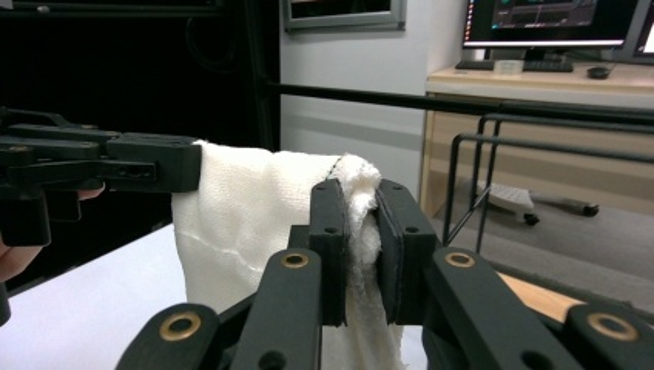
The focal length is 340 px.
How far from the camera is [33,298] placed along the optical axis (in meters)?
0.456

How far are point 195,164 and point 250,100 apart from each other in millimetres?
1490

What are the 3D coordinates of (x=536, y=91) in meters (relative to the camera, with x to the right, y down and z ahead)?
(0.720, -0.319, 1.143)

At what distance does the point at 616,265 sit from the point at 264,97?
1.672 metres

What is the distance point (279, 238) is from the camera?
0.133 meters

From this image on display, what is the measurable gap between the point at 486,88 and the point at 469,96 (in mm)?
70

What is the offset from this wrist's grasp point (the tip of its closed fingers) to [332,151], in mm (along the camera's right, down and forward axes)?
(23, -181, 1680)

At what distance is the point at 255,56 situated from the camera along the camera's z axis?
1.477 meters

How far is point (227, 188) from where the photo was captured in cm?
15.9

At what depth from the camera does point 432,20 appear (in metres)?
1.289

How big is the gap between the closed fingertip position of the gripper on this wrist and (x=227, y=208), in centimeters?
6.9

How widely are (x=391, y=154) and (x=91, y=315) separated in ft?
4.420

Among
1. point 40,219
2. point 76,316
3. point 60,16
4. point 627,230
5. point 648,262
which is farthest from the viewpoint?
point 627,230

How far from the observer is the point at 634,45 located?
1.255 meters

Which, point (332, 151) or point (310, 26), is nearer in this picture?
point (310, 26)

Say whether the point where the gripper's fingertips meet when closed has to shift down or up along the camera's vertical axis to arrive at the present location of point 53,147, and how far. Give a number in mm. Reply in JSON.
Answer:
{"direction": "up", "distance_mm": 22}

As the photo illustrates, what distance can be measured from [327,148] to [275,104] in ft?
1.188

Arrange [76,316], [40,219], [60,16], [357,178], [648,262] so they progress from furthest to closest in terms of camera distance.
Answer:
1. [648,262]
2. [60,16]
3. [76,316]
4. [40,219]
5. [357,178]

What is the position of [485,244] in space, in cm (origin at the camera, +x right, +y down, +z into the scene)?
(73.2, 27.6, 154.1)

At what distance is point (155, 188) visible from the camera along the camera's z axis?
0.160 metres

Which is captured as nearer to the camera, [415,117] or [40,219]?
[40,219]

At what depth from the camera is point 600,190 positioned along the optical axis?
117.5 cm

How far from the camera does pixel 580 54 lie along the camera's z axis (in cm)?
140.1

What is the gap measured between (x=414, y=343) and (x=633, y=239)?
68.16 inches

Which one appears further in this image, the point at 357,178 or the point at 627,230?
the point at 627,230

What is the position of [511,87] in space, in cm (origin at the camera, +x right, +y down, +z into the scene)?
(65.4, -34.5, 117.9)

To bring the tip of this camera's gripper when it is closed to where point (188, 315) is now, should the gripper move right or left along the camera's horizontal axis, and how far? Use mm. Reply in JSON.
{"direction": "left", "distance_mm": 32}
